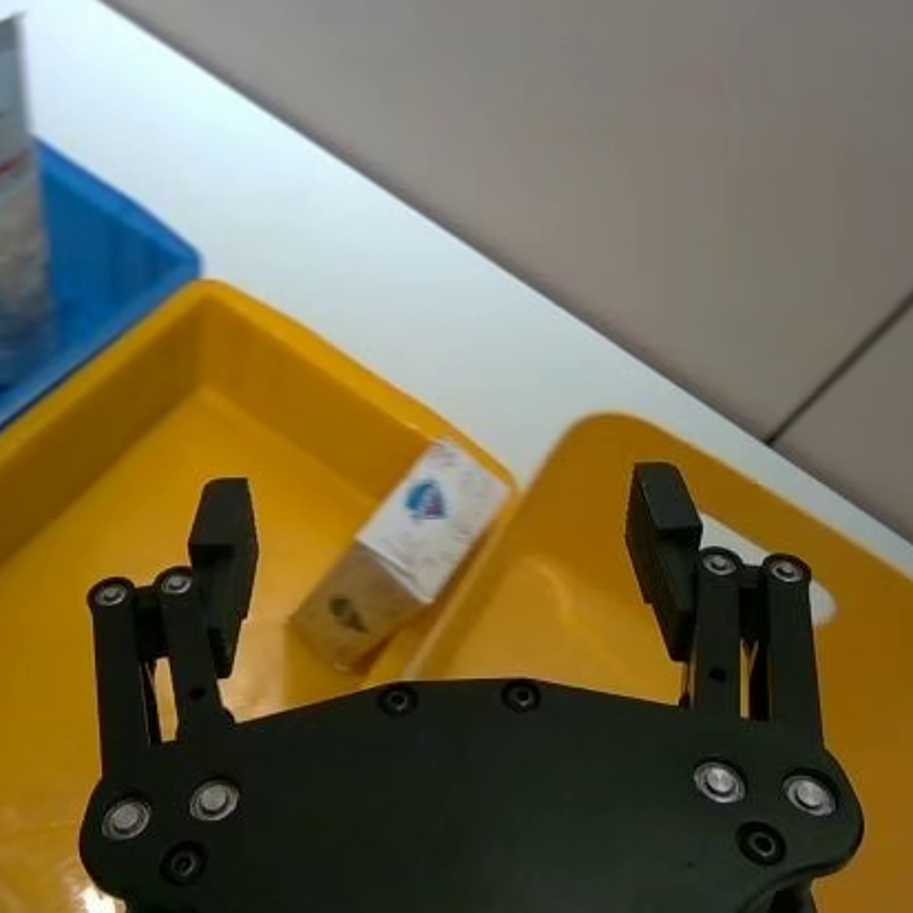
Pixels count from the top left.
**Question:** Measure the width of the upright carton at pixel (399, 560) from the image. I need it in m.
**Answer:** 0.035 meters

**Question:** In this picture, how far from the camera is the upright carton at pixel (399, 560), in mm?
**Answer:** 297 millimeters

